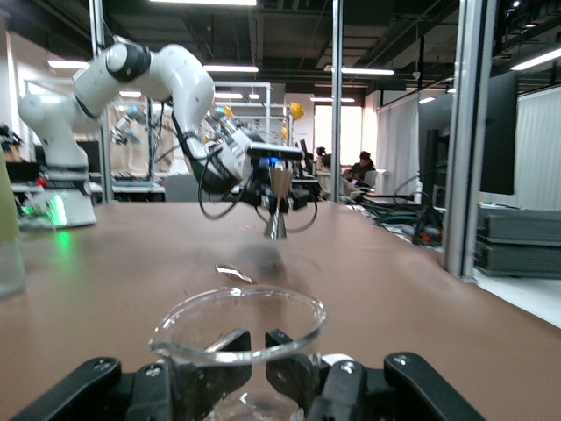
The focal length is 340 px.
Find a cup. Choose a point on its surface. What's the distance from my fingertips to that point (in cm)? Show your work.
Where the fingertips would meet: pixel (260, 335), depth ≈ 16.4 cm
Cup: pixel (259, 381), depth ≈ 9.3 cm
Ahead = object depth − fingertip depth = 9.3 − 16.4 = -7.1 cm
Right of the fingertips ≈ 0.5 cm
Down from the fingertips ≈ -1.3 cm
Straight-line distance = √(ahead² + right² + down²) = √((-7.1)² + 0.5² + (-1.3)²) = 7.2 cm
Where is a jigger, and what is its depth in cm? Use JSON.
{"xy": [281, 177], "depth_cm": 57.5}
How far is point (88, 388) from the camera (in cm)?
9.1
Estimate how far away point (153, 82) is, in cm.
84.2
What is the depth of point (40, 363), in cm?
35.0
